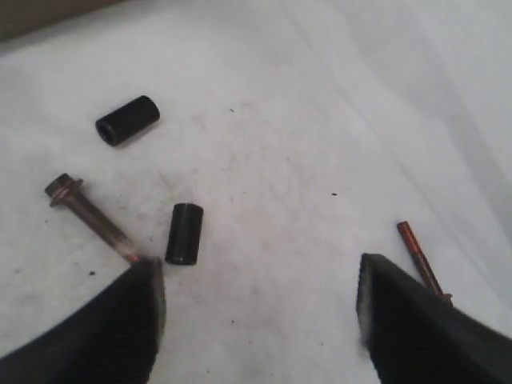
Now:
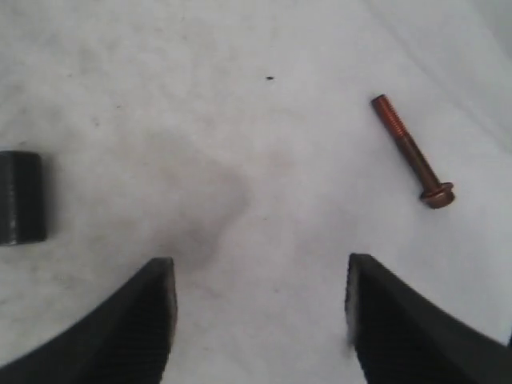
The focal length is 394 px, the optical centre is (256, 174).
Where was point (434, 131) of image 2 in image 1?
[439, 256]
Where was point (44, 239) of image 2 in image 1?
[194, 264]
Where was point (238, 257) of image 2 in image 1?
[300, 311]
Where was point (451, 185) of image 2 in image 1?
[450, 295]
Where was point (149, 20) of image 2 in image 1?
[269, 145]
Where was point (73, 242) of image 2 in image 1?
[205, 271]
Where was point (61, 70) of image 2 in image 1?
[218, 164]
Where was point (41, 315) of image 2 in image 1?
[179, 315]
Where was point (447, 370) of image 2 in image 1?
on the gripper
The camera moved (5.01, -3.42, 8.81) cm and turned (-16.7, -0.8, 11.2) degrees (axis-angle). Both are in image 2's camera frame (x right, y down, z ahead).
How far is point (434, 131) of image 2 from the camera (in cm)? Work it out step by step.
Same point in image 1: (439, 256)
Lens distortion: small
Without the rotation = (439, 256) rotated by (16.7, 0.8, -11.2) degrees = (446, 103)
Parallax in y = 103 - 131 = -28 px
Pixels from centre = 103 - 174 = -71 px
Depth = (focal length × move down - pixels from centre × move ahead) / parallax = (394 × (-3.42) - (-71) × 8.81) / (-28) = (-1347.48 - (-625.51)) / (-28) = -721.97 / (-28) = 25.8 cm
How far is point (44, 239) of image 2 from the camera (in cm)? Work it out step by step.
Same point in image 1: (194, 264)
Lens distortion: small
Without the rotation = (194, 264) rotated by (16.7, 0.8, -11.2) degrees = (208, 158)
Parallax in x = 208 - 44 = 164 px
Pixels from centre = 208 - 256 = -48 px
Depth = (focal length × move right - pixels from centre × move ahead) / parallax = (394 × 5.01 - (-48) × 8.81) / 164 = (1973.94 - (-422.88)) / 164 = 2396.82 / 164 = 14.6 cm
